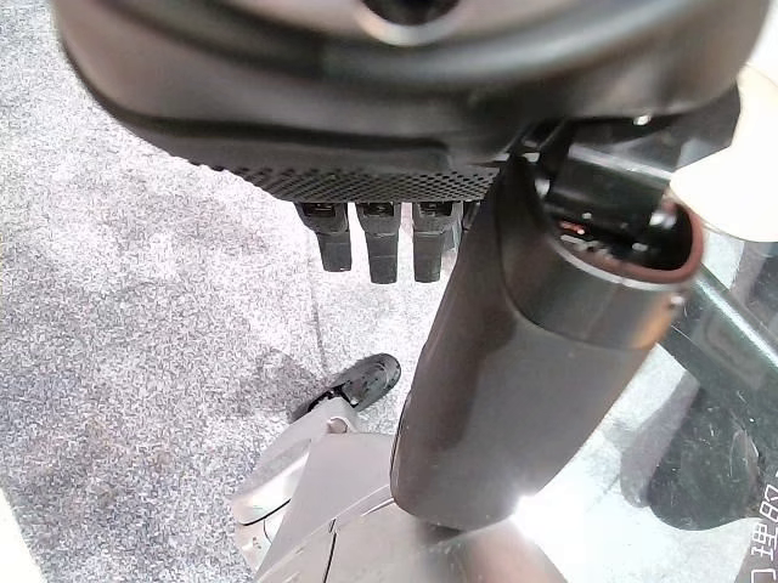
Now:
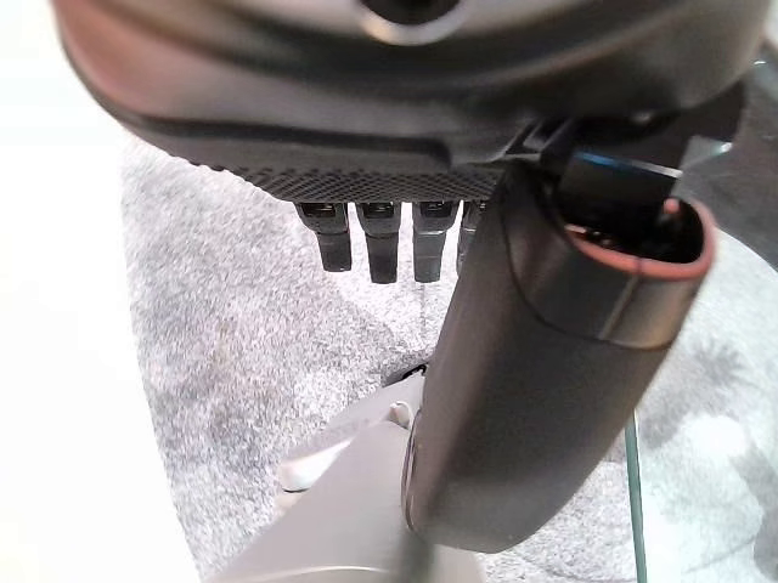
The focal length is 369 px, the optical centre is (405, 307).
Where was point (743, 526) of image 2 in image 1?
[608, 468]
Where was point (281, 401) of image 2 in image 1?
[177, 464]
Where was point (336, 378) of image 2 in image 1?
[237, 425]
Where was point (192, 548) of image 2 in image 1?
out of view
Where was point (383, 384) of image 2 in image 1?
[290, 419]
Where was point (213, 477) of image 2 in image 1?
[106, 568]
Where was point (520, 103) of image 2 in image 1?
on the gripper
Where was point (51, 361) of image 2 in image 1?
out of view
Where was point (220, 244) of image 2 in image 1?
[79, 305]
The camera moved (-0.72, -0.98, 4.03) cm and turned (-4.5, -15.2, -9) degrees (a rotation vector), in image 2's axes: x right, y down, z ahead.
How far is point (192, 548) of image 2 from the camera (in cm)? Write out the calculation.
Match in image 1: out of view, so can't triangulate
Depth by eye: about 54.1 cm
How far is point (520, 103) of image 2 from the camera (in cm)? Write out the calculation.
Match in image 1: it moves with the camera, so can't triangulate
Depth by eye: about 5.2 cm
